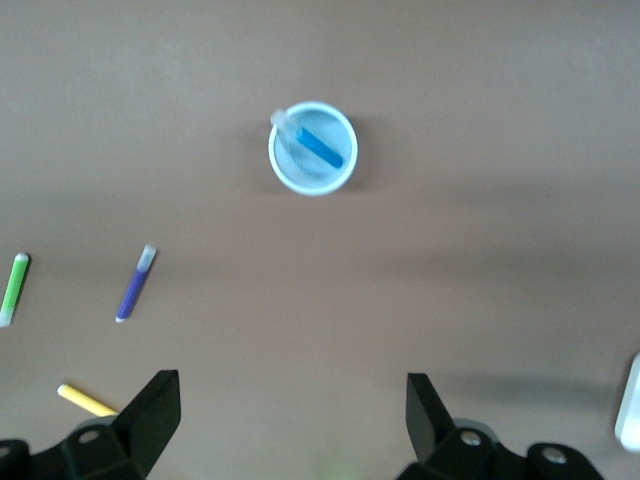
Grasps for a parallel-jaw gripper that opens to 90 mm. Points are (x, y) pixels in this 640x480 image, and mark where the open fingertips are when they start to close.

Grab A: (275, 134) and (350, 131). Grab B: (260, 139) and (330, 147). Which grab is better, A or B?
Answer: B

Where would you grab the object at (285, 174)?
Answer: [[304, 93], [320, 170]]

